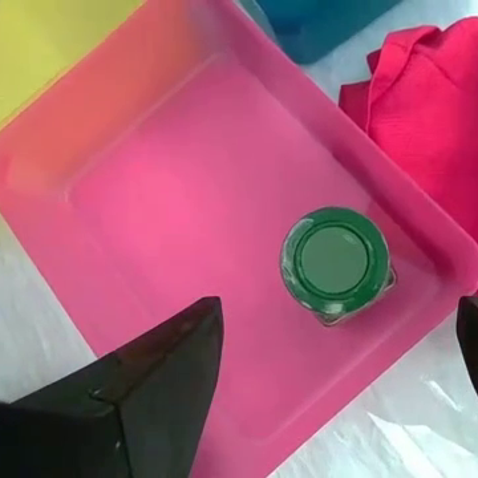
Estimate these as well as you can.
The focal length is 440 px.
distance camera to the pink plastic tray:
31 cm
object width the green round-lidded jar:
4 cm
the green round-lidded jar camera depth:
17 cm
Euclidean distance the green round-lidded jar at [335, 263] to the pink plastic tray at [45, 173]:
24 cm
